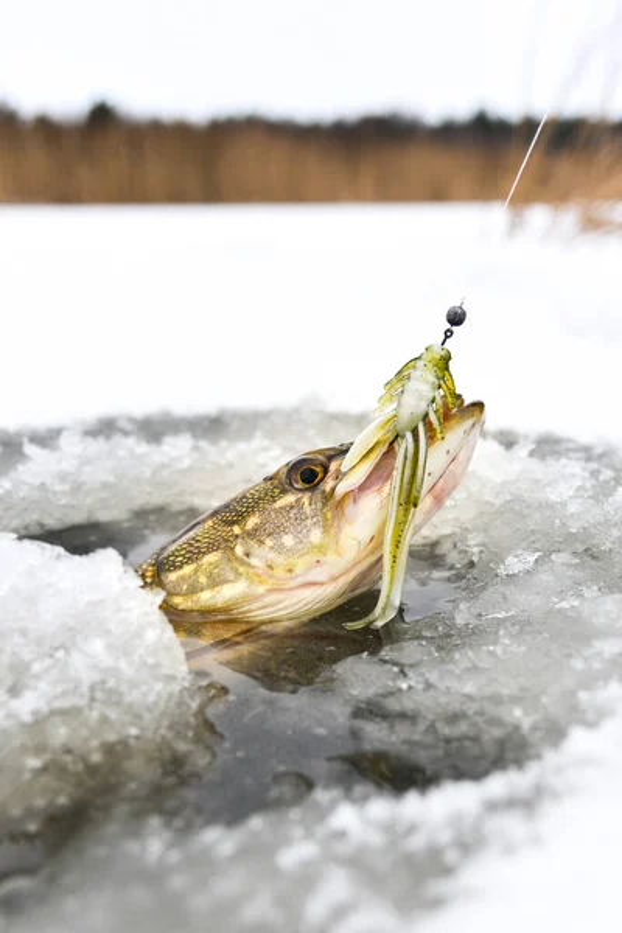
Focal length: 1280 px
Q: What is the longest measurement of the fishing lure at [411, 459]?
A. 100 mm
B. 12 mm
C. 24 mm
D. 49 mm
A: A
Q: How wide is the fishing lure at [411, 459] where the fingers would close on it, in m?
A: 0.023 m
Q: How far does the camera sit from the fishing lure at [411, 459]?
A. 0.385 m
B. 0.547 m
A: A
